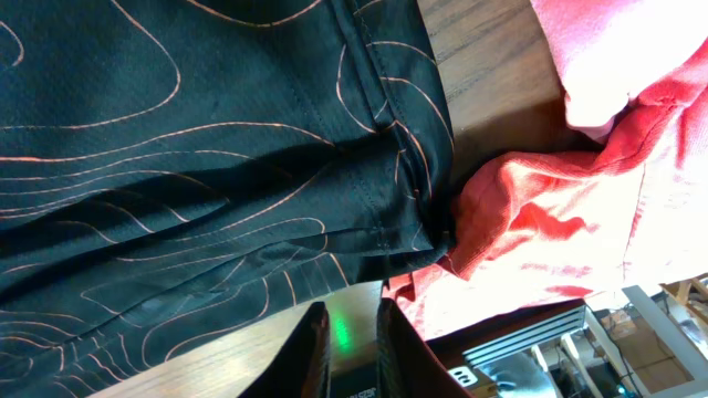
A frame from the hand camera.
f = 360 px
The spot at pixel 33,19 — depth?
The camera is 3.3 in from the spot at pixel 33,19.
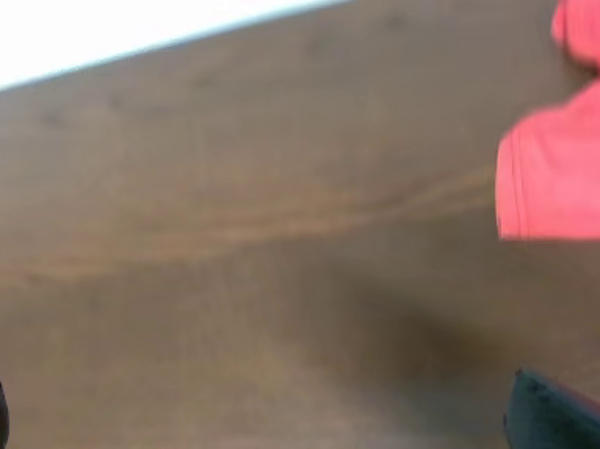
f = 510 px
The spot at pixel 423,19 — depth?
The camera is 22.0 in from the spot at pixel 423,19.
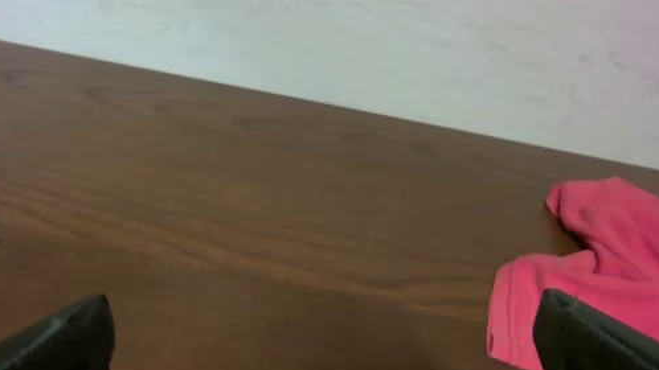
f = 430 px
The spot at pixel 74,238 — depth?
The camera is 12.5 in from the spot at pixel 74,238.
